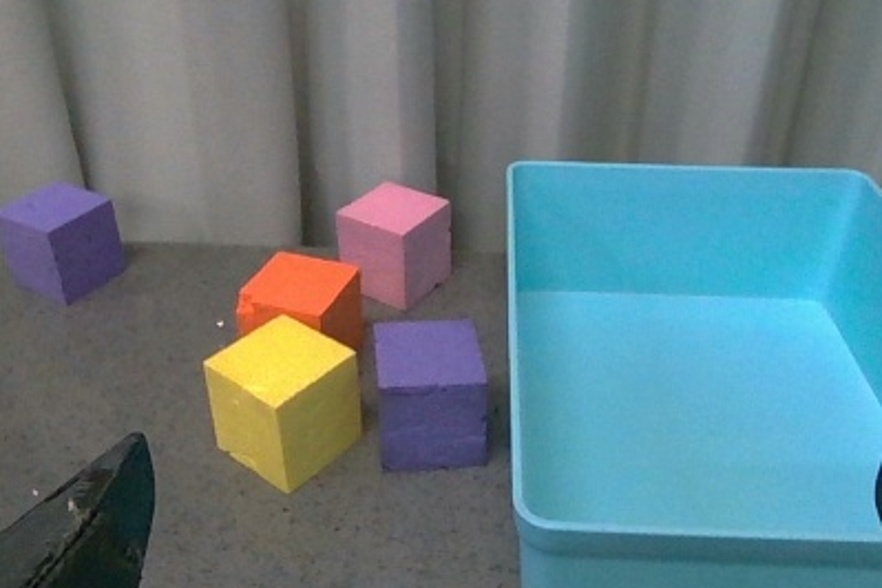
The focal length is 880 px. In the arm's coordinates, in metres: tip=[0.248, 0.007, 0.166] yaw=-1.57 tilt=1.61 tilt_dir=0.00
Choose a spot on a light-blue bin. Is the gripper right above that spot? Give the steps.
Light-blue bin: pixel (690, 560)
Going straight down, the gripper lands: below the image
Gap right in the image ≈ 0.086 m
Gap up in the image ≈ 0.161 m
Image right, in the arm's axes = (cos(yaw), sin(yaw)) = (cos(-1.57), sin(-1.57)) = (0.001, -1.000)
Image up, in the arm's axes = (-sin(yaw), cos(yaw)) = (1.000, 0.001)
Move = gap right * image right + gap up * image up = 0.086 * (0.001, -1.000) + 0.161 * (1.000, 0.001) = (0.161, -0.086) m
Goal = tip + move = (0.248, 0.007) + (0.161, -0.086) = (0.409, -0.079) m
Distance to move = sqrt(0.161^2 + (-0.086)^2) = 0.183 m
Lined up (within 0.02 m)? 0.183 >= 0.02, so no
